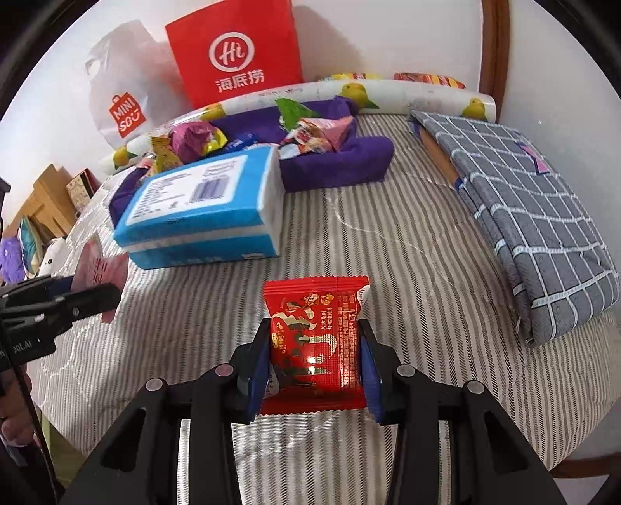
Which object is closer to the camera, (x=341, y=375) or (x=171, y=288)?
(x=341, y=375)

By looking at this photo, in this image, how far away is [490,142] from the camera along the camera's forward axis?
237mm

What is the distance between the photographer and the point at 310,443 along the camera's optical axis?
11.4 centimetres

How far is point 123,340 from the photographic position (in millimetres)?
160

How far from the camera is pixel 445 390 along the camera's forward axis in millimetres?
67

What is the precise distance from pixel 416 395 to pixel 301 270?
0.14m

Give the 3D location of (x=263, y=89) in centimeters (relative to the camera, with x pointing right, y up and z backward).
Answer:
(-9.7, 32.4, -35.1)

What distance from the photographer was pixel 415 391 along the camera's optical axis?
64 mm

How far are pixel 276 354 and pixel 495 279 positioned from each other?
0.18 m

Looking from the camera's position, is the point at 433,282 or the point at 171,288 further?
the point at 171,288

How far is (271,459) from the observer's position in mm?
108

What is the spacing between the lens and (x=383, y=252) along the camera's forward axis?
0.19 metres

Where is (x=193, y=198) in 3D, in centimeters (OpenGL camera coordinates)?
(-9.3, 5.0, -16.1)

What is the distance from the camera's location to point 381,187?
236 mm

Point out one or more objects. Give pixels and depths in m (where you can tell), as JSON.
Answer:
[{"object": "folded grey checked cloth", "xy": [524, 194]}, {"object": "red snack packet", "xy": [316, 342], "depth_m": 0.098}]

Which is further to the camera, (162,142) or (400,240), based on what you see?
(162,142)

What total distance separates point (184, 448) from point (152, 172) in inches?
11.54

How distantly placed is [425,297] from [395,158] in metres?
0.19
